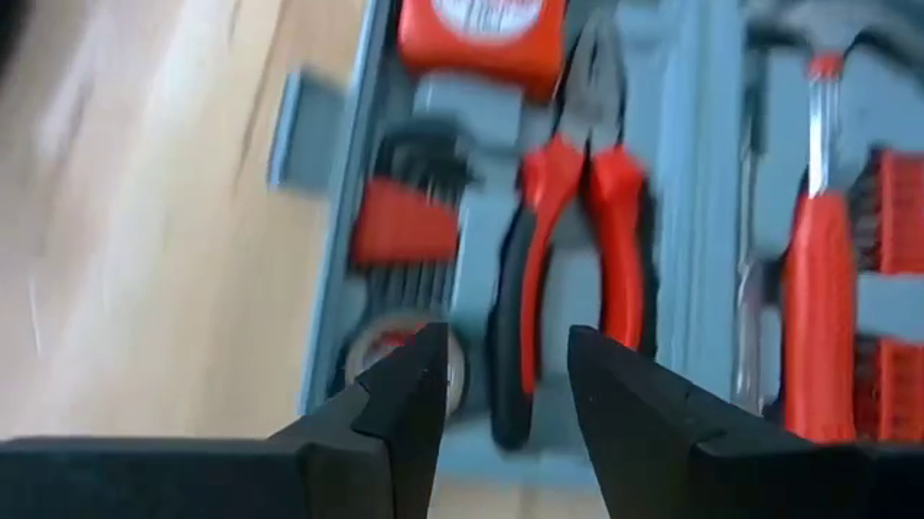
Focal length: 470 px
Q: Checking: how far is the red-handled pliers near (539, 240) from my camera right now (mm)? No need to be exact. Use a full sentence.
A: The red-handled pliers near (539, 240) has a depth from the camera of 164 mm.
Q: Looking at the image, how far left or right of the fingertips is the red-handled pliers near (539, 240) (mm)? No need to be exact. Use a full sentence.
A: The sideways correction needed to align the end effector with the red-handled pliers near (539, 240) is 15 mm right.
